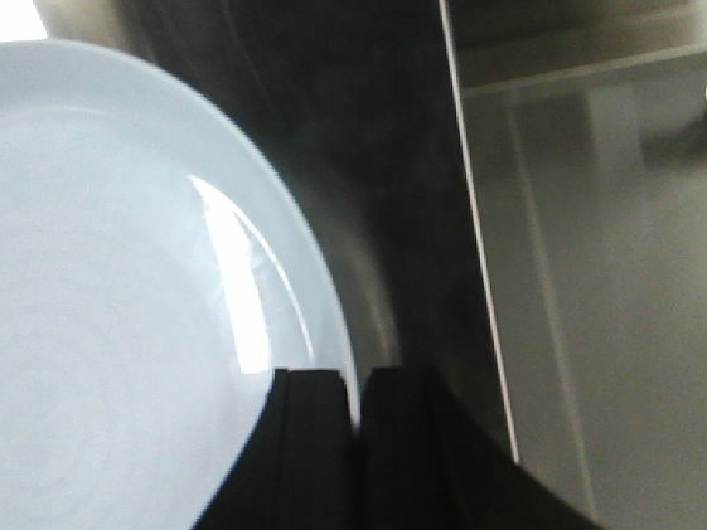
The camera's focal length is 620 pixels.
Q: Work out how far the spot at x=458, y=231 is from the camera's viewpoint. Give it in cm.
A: 15.9 cm
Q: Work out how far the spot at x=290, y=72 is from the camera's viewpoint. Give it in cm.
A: 17.2 cm
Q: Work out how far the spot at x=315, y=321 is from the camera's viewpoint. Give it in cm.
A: 15.6 cm
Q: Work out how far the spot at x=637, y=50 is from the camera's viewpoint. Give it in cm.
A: 54.4 cm
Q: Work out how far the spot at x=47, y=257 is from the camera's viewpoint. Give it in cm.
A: 16.8 cm
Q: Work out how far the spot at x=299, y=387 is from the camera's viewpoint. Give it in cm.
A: 10.5 cm
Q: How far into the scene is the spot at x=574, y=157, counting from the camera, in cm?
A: 96.9 cm
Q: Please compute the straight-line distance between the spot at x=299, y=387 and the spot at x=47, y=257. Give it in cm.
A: 9.8 cm
